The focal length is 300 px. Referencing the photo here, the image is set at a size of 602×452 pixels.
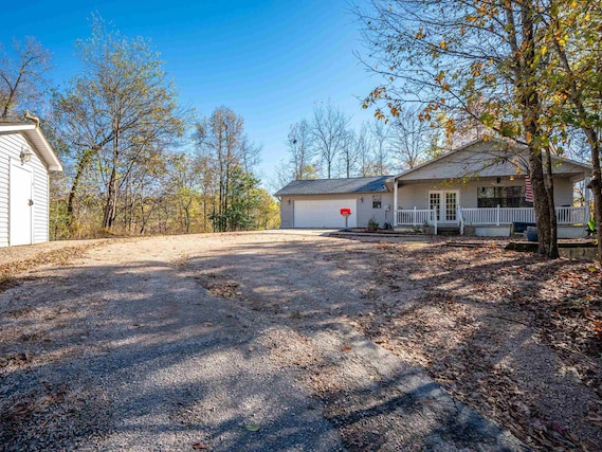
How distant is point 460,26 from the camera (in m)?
4.70

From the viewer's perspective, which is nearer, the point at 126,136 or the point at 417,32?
the point at 417,32

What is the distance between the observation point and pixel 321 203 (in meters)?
19.4

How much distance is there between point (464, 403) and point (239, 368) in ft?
5.21

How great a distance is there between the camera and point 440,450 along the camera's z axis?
1.64 m

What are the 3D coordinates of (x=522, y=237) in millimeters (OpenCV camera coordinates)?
(8394, 443, 11544)

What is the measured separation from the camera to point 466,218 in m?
13.3

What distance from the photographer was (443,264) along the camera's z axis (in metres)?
5.84

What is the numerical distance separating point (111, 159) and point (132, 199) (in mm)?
2549

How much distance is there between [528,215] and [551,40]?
39.1 feet

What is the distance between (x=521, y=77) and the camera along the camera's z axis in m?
3.21

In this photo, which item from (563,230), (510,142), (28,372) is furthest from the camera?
(563,230)

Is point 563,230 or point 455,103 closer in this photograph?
point 455,103

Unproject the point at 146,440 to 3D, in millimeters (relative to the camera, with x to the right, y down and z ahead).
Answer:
(-810, 1124, 1548)

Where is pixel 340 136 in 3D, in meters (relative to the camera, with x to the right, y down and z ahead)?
(3.66, -8.50, 28.32)

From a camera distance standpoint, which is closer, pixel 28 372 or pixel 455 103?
pixel 28 372

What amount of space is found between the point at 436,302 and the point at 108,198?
15.9m

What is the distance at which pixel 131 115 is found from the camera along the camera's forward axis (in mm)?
14487

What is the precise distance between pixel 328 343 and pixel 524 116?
3.04m

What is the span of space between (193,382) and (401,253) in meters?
5.79

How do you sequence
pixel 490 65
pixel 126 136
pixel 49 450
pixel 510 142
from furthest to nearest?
pixel 126 136
pixel 510 142
pixel 490 65
pixel 49 450

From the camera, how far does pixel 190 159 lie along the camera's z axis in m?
19.6

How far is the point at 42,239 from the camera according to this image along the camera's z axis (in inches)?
377
